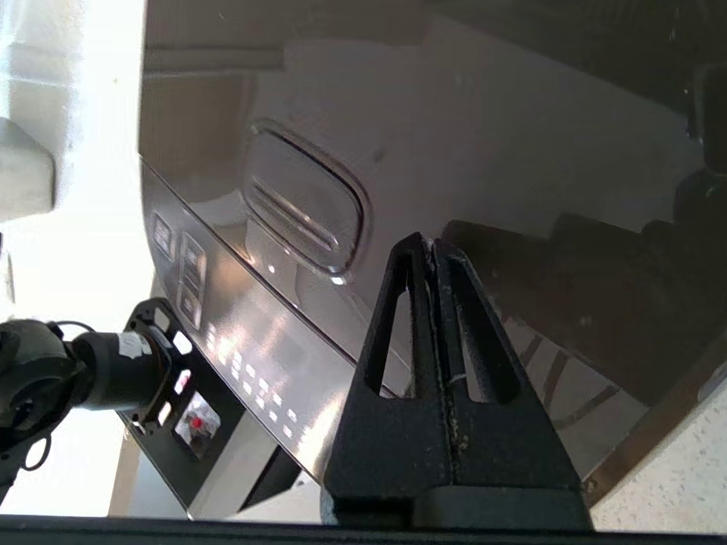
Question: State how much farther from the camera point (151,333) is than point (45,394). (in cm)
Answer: 12.0 cm.

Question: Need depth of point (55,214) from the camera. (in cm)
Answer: 81.1 cm.

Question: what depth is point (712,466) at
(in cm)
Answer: 27.7 cm.

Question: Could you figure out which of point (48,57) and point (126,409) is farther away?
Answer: Point (48,57).

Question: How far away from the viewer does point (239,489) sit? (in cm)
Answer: 48.3 cm.

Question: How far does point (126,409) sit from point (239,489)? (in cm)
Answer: 16.6 cm.

